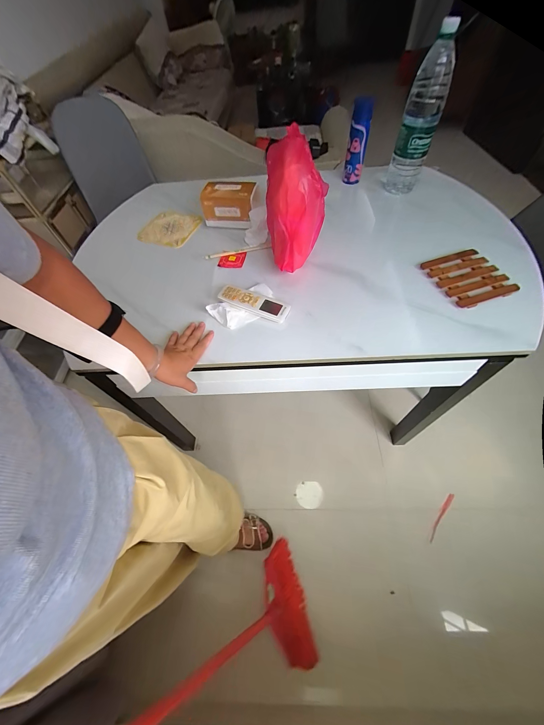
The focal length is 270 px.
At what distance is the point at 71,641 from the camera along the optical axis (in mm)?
334

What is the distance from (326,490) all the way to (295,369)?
82.1 cm

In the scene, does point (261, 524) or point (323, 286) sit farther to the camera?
point (261, 524)

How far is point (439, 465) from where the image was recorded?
42.59 inches

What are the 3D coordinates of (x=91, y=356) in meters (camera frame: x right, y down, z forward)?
(-0.157, -0.006, 0.236)

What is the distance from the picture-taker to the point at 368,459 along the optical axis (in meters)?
1.21

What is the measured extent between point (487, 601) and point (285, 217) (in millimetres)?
1329

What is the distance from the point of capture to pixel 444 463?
108.0cm

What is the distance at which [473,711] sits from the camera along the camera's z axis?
758mm

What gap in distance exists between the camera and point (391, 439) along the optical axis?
46.78 inches

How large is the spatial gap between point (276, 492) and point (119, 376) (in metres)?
0.80

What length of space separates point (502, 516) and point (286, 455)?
84.3 centimetres

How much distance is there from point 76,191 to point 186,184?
0.98 metres

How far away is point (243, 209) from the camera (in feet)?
2.32

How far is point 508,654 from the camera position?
2.655ft

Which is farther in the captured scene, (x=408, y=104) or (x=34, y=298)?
(x=408, y=104)

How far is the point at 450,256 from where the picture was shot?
64.7cm

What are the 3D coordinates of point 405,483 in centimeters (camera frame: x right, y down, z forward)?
(54.7, 49.7, 111.4)

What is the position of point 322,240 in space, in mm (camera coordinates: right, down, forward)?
(204, -492, 1087)

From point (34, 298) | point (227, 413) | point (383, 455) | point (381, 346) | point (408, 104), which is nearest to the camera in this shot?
point (34, 298)

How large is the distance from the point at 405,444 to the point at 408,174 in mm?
987

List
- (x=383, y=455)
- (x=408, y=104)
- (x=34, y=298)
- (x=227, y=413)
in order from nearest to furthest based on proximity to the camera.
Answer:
(x=34, y=298), (x=408, y=104), (x=383, y=455), (x=227, y=413)

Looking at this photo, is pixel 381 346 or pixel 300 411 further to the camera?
pixel 300 411
